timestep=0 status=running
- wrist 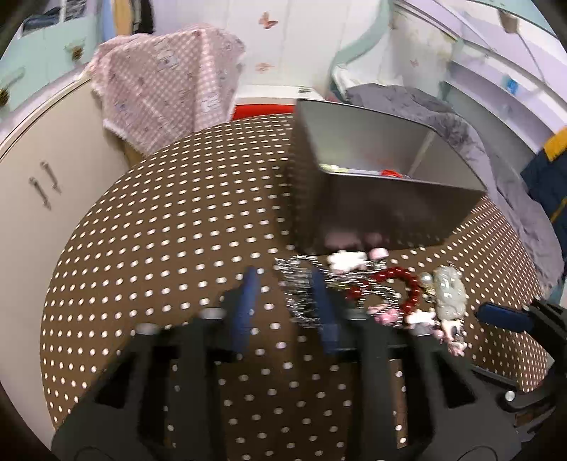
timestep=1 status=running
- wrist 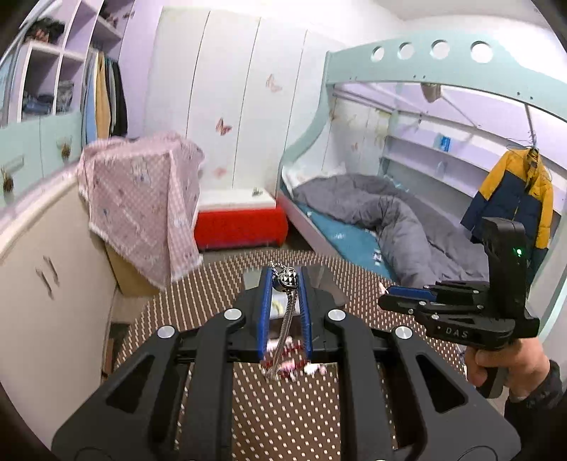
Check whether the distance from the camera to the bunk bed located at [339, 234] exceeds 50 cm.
Yes.
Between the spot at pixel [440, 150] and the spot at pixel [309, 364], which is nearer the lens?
The spot at pixel [309, 364].
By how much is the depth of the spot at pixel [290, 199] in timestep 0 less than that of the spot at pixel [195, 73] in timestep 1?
103.4 cm.
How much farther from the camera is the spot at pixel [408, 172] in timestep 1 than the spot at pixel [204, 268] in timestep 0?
174.8 cm.
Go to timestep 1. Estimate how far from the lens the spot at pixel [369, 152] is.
204.3 cm.
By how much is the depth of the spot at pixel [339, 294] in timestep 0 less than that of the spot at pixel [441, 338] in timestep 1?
2.7 cm.
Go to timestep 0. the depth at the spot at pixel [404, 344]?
6.2 cm.
